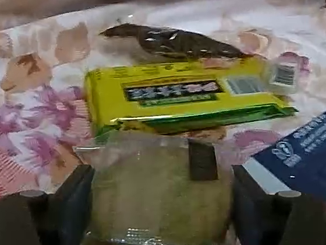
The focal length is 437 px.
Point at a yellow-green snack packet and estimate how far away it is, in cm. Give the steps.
Pixel: (186, 99)
Edge pixels: (87, 105), (282, 85)
Size in pixels = √((282 − 87)² + (105 − 85)²) = 196 px
Real size ≈ 11.1 cm
Distance = focal length × real size / size in pixels = 437 × 11.1 / 196 = 24.7 cm
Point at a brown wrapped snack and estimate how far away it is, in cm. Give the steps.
Pixel: (177, 43)
Edge pixels: (103, 36), (245, 53)
Size in pixels = √((245 − 103)² + (53 − 36)²) = 143 px
Real size ≈ 9.0 cm
Distance = focal length × real size / size in pixels = 437 × 9.0 / 143 = 27.5 cm
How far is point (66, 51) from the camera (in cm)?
27.1
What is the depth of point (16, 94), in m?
0.236
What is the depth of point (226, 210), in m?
0.132
